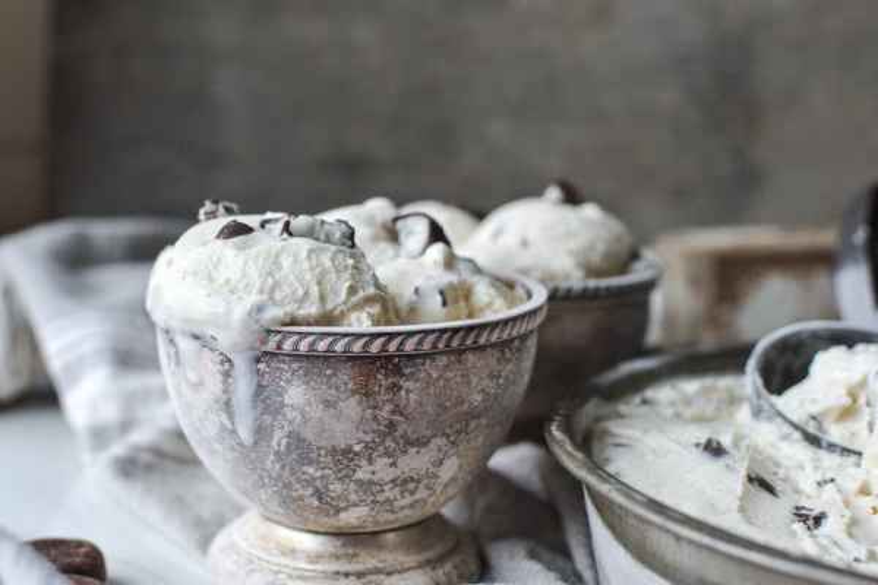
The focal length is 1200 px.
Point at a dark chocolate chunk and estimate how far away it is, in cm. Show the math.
Position in the image: (417, 233)
Edges: (392, 228), (447, 239)
Span in pixels = √((447 − 392)² + (239 − 228)²) = 56 px
Physical span ≈ 1.4 cm
Distance from the camera = focal length × physical span / span in pixels = 1200 × 1.4 / 56 = 30.0 cm
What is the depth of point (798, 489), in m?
0.272
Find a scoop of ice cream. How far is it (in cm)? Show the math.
Position in the image: (264, 278)
Edges: (149, 281), (375, 275)
Span in pixels = √((375 − 149)² + (281 − 275)²) = 226 px
Physical span ≈ 5.2 cm
Distance from the camera = focal length × physical span / span in pixels = 1200 × 5.2 / 226 = 27.6 cm
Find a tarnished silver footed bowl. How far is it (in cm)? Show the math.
Position in the image: (586, 337)
Edges: (512, 432), (648, 261)
Span in pixels = √((648 − 512)² + (432 − 261)²) = 218 px
Physical span ≈ 6.7 cm
Distance from the camera = focal length × physical span / span in pixels = 1200 × 6.7 / 218 = 36.9 cm
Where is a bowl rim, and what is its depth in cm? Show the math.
Position in the image: (414, 332)
Edges: (259, 350), (546, 309)
Span in pixels = √((546 − 259)² + (350 − 309)²) = 290 px
Physical span ≈ 6.4 cm
Distance from the camera = focal length × physical span / span in pixels = 1200 × 6.4 / 290 = 26.5 cm
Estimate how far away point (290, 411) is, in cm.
26.7
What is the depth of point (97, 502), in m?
0.368
